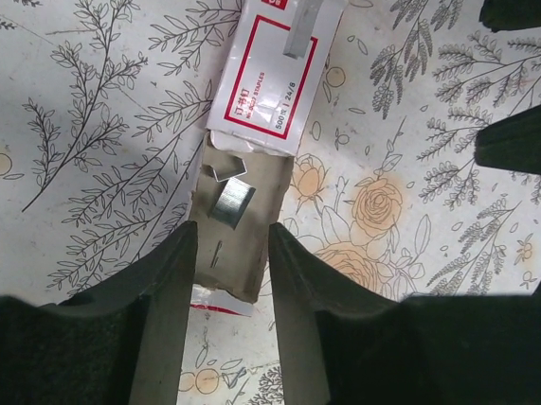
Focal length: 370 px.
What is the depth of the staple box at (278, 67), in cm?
14.8
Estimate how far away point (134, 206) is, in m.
0.15
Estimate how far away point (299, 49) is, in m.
0.15
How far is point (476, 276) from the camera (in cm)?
19.5
